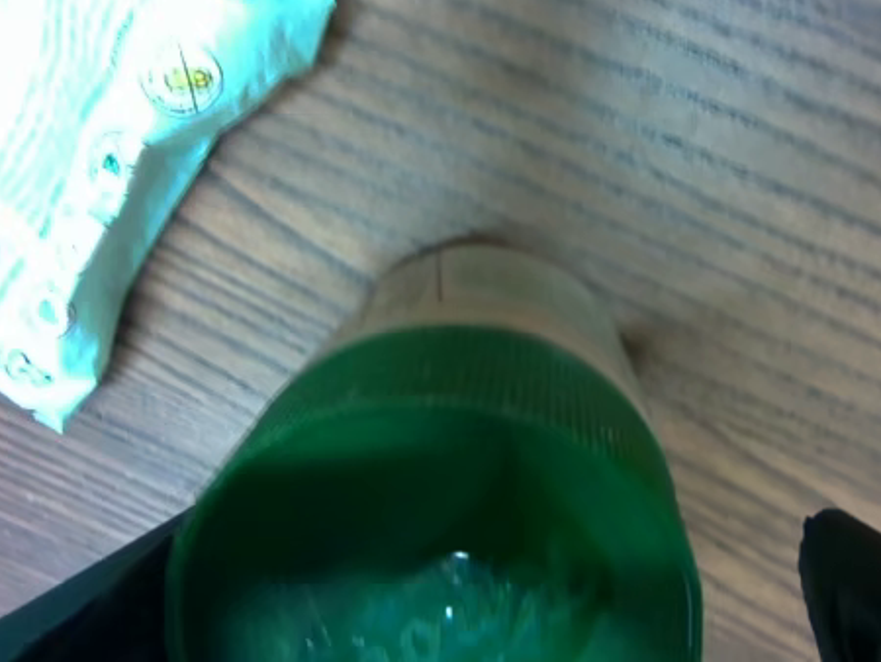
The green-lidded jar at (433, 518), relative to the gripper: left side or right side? Left
